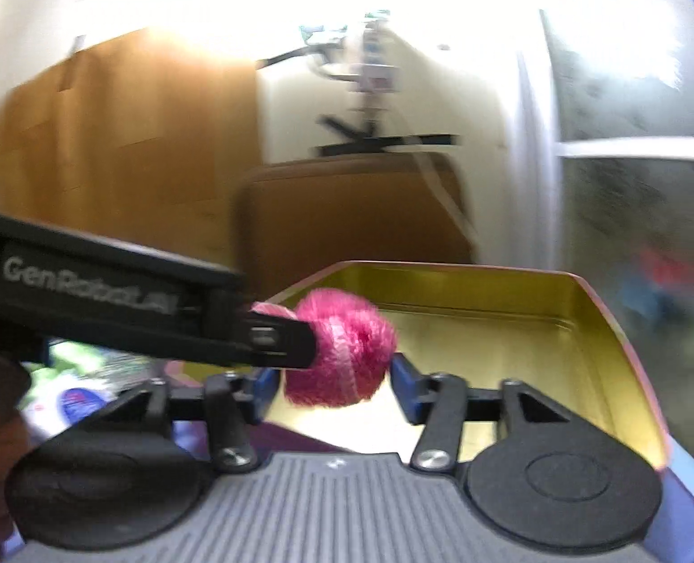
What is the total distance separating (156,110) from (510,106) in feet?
2.030

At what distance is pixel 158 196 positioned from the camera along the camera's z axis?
0.505 metres

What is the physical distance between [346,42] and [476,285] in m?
0.418

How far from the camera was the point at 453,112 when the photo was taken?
1.705 ft

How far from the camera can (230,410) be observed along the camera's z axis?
7.4 cm

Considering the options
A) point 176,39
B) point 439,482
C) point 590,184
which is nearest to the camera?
point 439,482

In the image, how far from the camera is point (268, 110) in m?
0.488

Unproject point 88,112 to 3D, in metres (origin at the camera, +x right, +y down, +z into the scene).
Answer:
(-0.491, -0.327, 0.436)

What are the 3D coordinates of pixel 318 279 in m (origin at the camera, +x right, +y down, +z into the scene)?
(-0.035, -0.003, 0.416)

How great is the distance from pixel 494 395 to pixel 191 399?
0.086 meters

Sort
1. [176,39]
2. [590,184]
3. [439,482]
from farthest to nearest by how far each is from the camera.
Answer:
[176,39]
[590,184]
[439,482]

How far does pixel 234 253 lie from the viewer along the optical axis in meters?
0.546

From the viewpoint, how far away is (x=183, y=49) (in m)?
0.431

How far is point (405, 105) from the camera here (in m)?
0.510

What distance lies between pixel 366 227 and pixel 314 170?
0.403 feet

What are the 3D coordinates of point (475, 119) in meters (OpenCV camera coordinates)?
(0.234, -0.293, 0.525)

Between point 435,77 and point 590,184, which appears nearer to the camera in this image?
point 590,184

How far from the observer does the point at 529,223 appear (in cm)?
53.6

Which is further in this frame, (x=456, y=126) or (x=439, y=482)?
(x=456, y=126)

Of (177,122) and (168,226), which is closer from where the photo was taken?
(177,122)

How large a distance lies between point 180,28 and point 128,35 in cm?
11.8

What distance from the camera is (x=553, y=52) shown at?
364 millimetres

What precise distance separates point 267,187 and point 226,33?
302 millimetres
